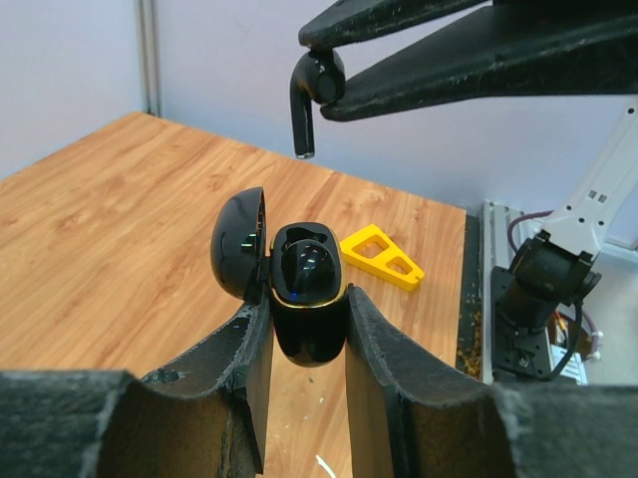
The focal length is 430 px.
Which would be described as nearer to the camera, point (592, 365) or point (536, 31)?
point (536, 31)

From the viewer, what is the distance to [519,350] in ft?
1.78

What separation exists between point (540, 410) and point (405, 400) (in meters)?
0.03

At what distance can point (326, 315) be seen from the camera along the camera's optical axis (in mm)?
119

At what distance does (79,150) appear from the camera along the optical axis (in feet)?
2.45

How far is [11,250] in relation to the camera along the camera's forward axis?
543mm

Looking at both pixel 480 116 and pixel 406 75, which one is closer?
pixel 406 75

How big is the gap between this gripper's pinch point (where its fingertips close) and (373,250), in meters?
0.52

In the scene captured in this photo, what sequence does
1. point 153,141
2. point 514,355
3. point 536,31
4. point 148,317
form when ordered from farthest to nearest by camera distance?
point 153,141 > point 514,355 > point 148,317 > point 536,31

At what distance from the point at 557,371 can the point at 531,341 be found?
4.7 cm

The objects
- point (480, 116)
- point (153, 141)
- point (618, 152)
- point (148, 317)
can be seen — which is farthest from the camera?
point (153, 141)

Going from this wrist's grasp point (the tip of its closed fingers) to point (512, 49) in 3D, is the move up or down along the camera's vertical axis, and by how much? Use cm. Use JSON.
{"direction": "up", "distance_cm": 6.5}

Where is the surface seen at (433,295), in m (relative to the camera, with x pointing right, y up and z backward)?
(0.161, -0.080, -0.611)

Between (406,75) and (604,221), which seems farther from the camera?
(604,221)

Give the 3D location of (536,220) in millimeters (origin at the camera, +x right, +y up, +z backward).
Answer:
(413, 35, -818)

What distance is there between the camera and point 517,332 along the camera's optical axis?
1.856 ft

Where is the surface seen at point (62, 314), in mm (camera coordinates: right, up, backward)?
(-290, -85, -481)

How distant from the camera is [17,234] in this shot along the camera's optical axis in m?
0.57

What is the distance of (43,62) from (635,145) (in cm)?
79.7

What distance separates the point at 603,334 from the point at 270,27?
28.96 inches

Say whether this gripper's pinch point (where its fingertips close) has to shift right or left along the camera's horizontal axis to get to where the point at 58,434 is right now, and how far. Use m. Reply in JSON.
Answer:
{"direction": "left", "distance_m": 0.017}

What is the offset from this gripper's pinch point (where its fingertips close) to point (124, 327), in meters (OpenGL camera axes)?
(-0.218, -0.081, -0.333)

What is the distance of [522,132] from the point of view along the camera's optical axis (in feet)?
2.48

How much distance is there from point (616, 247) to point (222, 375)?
90.8 cm

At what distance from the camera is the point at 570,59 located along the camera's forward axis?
101mm

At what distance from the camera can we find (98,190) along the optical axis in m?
0.67

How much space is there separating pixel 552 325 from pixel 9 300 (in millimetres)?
692
